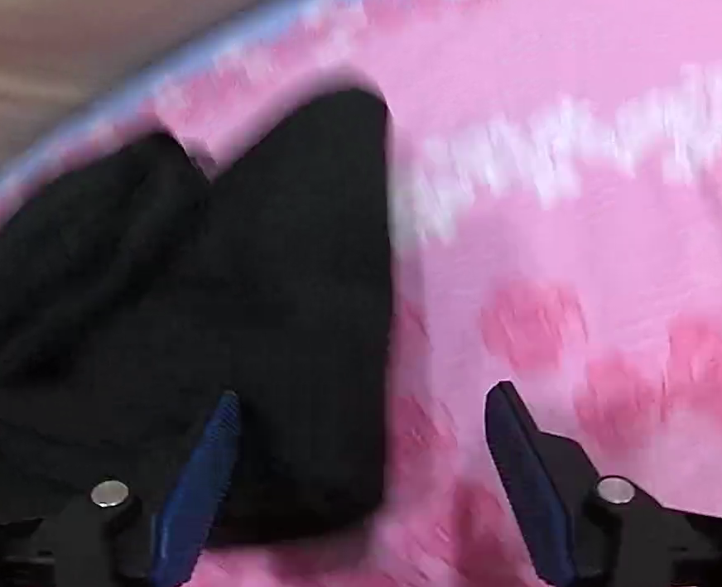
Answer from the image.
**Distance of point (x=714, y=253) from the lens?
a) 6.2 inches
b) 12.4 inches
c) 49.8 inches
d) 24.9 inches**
a

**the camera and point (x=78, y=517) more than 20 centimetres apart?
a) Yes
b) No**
b

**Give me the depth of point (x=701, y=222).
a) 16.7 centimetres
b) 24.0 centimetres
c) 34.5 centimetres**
a

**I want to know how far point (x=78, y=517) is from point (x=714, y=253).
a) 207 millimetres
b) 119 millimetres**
a

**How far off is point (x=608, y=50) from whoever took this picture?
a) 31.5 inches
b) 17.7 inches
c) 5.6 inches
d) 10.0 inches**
d

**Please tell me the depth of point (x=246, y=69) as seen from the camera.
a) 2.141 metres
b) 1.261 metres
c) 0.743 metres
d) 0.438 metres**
d

